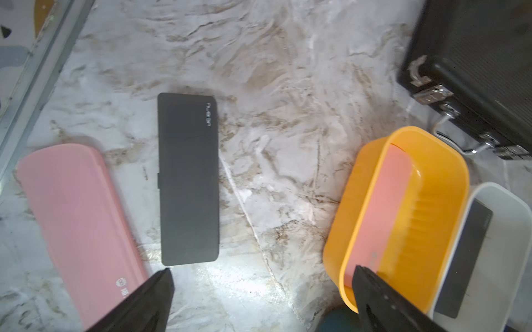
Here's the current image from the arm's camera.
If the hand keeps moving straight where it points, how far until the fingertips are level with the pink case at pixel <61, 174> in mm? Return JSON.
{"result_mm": 123}
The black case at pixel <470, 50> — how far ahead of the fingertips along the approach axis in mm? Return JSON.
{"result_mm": 248}
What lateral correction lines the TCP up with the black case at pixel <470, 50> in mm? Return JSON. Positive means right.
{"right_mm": 295}
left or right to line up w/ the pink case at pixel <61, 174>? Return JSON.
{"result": "left"}
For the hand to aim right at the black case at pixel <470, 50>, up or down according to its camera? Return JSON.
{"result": "up"}
